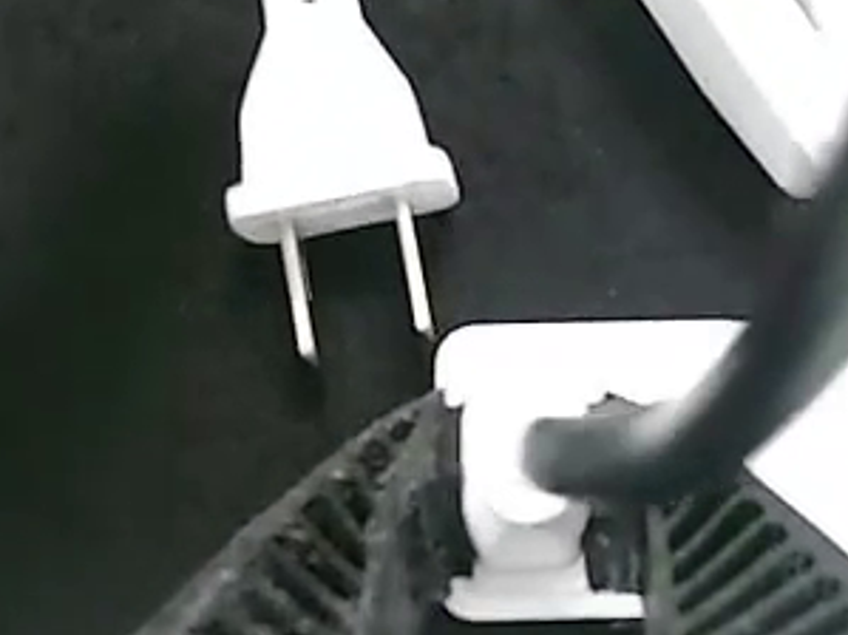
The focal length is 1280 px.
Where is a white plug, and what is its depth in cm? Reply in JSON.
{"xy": [336, 151], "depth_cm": 12.8}
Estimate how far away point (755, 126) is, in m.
0.133
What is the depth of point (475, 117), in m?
0.138
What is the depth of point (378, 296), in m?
0.137
